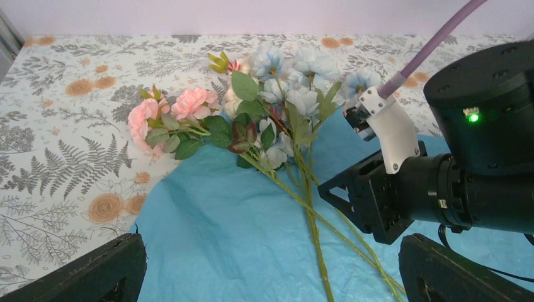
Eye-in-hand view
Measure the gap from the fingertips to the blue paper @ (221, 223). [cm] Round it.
~27 centimeters.
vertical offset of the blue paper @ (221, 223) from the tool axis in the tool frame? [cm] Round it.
Down: 16 centimeters.
